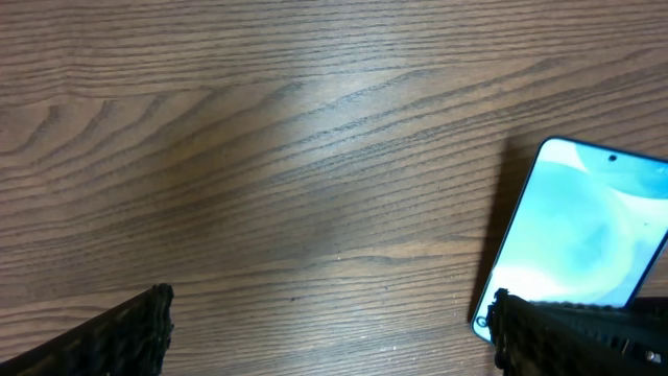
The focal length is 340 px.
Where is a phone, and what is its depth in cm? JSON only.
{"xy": [582, 243], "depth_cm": 21.7}
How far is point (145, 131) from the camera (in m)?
0.210
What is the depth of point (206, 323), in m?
0.238
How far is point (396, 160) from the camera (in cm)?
23.6
